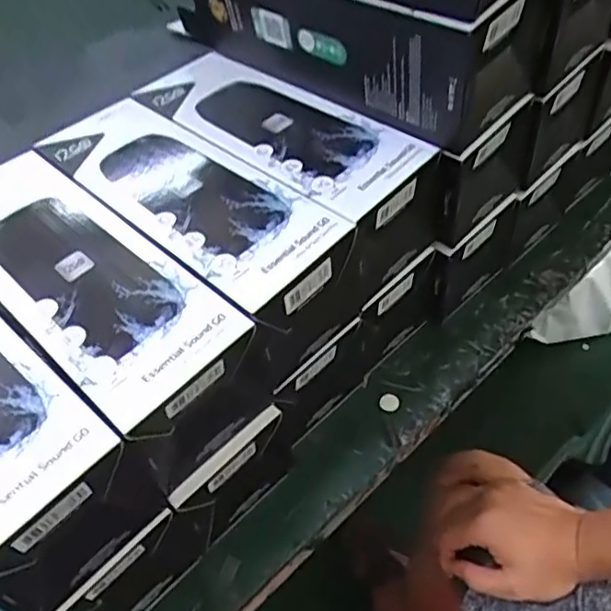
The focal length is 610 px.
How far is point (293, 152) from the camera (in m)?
0.364
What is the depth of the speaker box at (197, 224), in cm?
36.7
